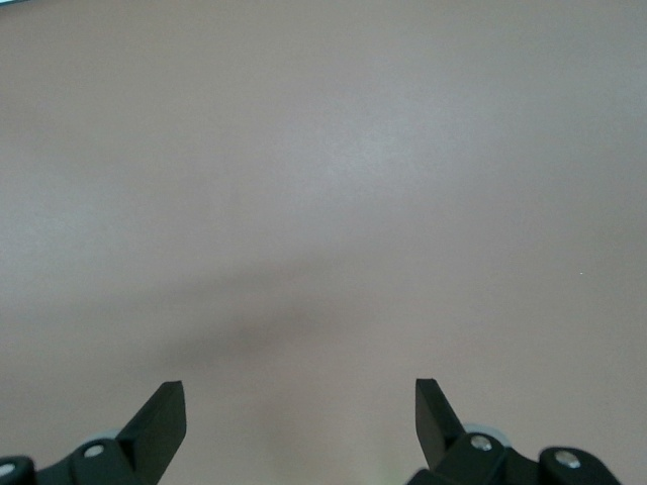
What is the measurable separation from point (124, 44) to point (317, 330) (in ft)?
1.796

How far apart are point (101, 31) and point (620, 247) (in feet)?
2.946

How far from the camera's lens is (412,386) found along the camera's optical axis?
0.666 meters

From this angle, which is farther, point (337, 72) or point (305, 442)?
point (305, 442)

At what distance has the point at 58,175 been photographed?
626 millimetres

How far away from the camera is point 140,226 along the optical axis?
0.636m

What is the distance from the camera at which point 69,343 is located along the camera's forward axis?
65.8 centimetres

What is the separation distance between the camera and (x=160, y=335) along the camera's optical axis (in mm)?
657

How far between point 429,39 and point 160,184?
481mm

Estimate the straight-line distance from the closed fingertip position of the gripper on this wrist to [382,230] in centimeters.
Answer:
49.0

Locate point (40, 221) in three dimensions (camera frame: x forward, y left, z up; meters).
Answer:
(0.634, 0.467, 0.037)

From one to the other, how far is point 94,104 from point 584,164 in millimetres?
787

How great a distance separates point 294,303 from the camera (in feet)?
2.133

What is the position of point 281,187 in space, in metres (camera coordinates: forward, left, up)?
(0.628, 0.071, 0.091)

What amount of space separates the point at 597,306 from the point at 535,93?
0.367m

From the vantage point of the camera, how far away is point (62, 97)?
612 millimetres

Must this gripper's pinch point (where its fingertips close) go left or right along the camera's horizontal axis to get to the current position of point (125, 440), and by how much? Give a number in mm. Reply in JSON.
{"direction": "left", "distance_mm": 48}

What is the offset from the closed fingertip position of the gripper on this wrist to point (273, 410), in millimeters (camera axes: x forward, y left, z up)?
(508, 80, -228)

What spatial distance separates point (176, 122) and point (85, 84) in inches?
6.06

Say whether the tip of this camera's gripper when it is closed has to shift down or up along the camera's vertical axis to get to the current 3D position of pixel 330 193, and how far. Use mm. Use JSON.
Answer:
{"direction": "up", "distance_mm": 141}

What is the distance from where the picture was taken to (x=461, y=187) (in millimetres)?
627

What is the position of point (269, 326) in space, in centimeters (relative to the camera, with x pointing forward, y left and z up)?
(65.5, 9.5, -13.9)

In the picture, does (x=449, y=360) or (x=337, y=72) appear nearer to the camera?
(x=337, y=72)

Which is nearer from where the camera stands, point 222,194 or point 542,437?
point 222,194

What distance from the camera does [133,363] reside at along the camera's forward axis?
66.2 centimetres
